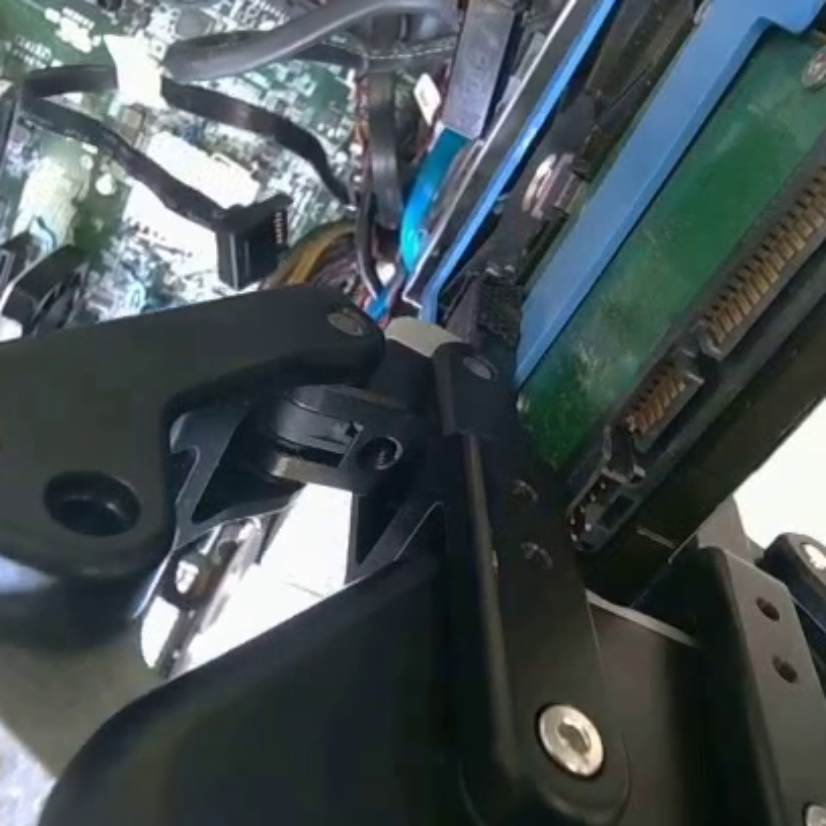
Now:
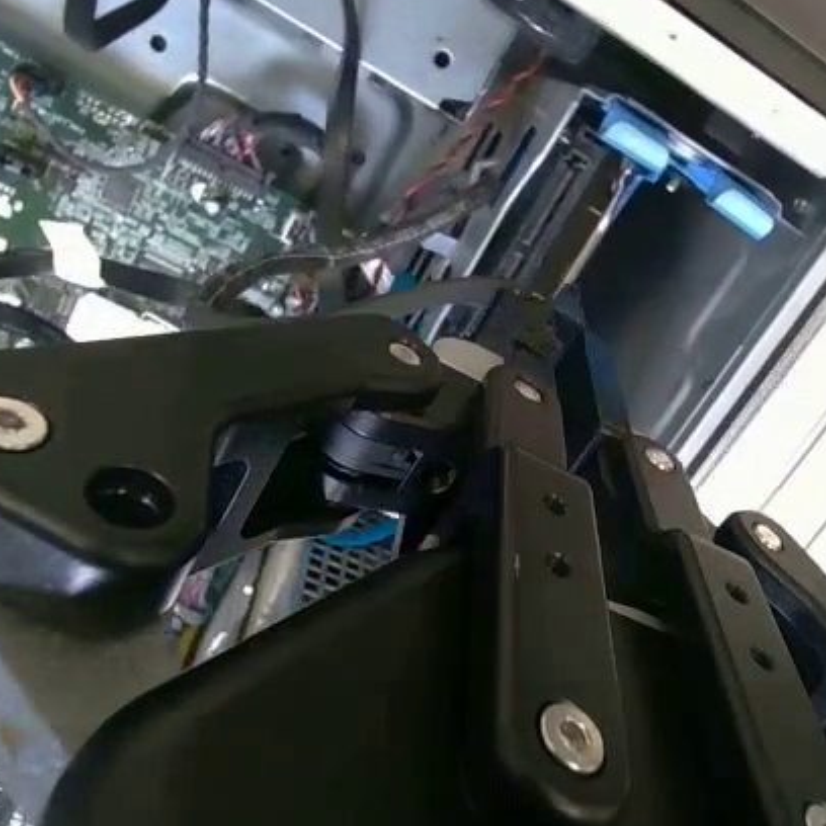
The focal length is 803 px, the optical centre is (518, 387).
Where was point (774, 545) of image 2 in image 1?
on the gripper
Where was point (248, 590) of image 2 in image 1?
hidden
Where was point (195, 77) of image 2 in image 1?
out of view
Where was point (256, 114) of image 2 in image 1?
out of view
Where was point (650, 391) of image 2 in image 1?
hidden
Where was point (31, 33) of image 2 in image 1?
out of view
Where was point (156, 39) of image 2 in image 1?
out of view
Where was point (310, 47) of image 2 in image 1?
out of view
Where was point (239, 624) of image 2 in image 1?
hidden
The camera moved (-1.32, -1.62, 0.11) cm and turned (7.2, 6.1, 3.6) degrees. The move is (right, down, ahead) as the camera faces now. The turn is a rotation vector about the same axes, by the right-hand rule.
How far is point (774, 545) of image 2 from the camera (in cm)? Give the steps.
Match in image 1: it moves with the camera, so can't triangulate
Depth by eye ≈ 11.6 cm
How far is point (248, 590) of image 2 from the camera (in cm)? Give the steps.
Match in image 1: hidden, so can't triangulate
Depth by eye ≈ 30.2 cm
